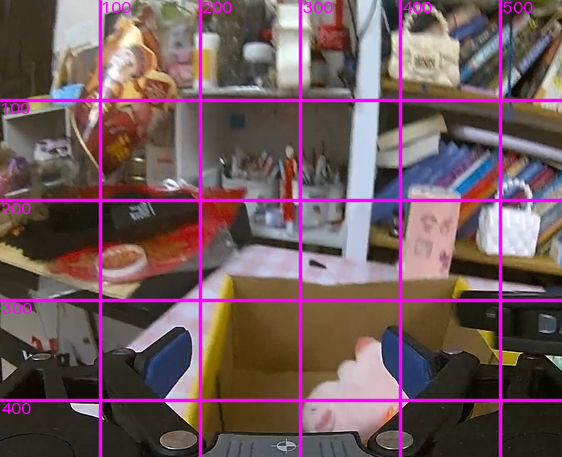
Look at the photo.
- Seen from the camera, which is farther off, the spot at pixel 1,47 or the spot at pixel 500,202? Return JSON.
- {"value": "spot at pixel 1,47"}
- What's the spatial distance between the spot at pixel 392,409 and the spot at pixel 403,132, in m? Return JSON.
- {"value_m": 0.507}
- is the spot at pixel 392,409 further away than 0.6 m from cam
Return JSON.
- {"value": false}
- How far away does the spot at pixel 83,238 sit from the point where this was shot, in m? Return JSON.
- {"value_m": 0.584}
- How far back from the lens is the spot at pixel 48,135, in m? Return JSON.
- {"value_m": 1.034}
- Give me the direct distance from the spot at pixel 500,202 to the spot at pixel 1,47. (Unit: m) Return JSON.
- {"value_m": 1.982}
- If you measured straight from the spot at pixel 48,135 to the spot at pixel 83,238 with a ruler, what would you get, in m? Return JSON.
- {"value_m": 0.707}
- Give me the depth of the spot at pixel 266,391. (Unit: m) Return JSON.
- {"value_m": 0.344}
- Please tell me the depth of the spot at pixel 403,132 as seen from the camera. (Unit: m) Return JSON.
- {"value_m": 0.625}
